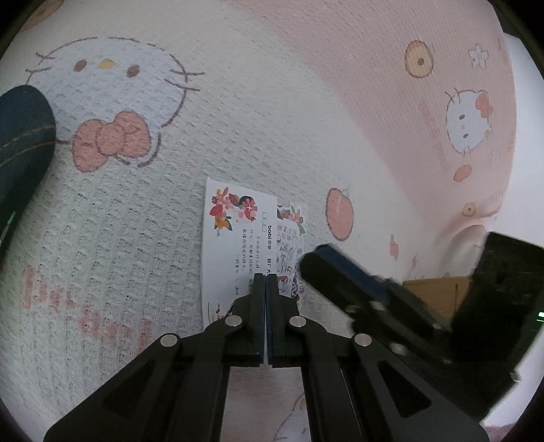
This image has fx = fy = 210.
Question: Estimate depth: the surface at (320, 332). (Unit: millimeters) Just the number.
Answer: 69

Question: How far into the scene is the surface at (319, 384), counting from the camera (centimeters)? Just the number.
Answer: 4.7

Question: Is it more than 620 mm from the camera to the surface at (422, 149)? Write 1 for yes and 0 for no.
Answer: 0

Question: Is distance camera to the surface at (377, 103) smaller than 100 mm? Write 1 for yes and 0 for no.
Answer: 0

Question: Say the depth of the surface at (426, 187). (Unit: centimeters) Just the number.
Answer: 38.1

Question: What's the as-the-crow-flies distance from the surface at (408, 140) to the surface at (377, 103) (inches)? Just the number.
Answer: 4.2

